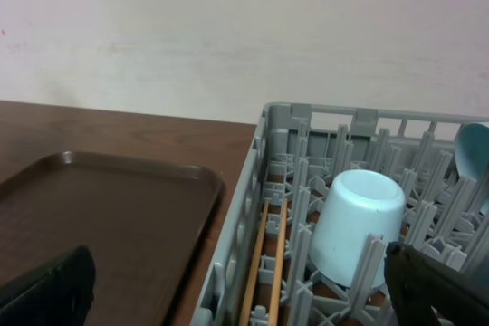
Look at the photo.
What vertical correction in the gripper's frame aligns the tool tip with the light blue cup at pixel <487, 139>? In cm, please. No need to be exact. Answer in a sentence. The up/down move of the end effector in its own frame that lines it up with the light blue cup at pixel <487, 139> is 4 cm down.
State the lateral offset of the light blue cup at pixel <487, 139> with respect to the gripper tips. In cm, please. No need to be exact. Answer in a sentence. Laterally, the light blue cup at pixel <487, 139> lies away from the gripper tips by 29 cm to the right.
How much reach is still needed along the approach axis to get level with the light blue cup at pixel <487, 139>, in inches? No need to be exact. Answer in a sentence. For the fingertips to be even with the light blue cup at pixel <487, 139>, the arm must advance 9 in.
